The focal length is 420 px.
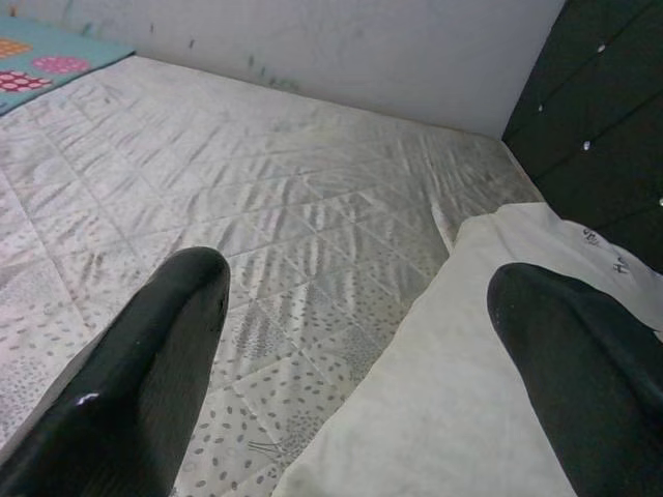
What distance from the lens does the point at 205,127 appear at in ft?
3.147

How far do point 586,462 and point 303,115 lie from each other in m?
1.172

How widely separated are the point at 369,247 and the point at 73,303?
447 millimetres

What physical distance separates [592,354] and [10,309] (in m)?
0.596

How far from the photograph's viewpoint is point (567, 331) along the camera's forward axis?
2.94 inches

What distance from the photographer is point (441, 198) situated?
94.5 cm

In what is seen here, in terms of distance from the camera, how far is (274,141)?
988 millimetres

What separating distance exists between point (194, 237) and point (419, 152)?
68.4cm

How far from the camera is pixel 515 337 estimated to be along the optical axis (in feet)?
0.304

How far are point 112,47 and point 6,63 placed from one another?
0.997 ft

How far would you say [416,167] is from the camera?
3.430ft

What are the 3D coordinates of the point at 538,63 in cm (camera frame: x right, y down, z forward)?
(56.7, -52.7, 118.8)

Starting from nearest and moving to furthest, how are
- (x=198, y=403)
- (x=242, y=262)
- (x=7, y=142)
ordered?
(x=198, y=403) < (x=242, y=262) < (x=7, y=142)

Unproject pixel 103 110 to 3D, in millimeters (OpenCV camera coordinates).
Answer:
(-522, -308, 922)

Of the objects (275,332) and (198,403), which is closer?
(198,403)

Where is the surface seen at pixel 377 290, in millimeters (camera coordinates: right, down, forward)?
(61, 65, 653)

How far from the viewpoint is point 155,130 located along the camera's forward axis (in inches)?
35.33

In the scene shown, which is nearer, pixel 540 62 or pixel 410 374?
pixel 410 374

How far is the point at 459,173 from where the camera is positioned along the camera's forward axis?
3.510 ft

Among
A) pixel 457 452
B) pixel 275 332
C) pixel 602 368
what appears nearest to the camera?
pixel 602 368

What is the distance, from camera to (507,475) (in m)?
0.319

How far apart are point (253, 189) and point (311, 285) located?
26.8cm

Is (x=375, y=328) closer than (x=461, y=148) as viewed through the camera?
Yes
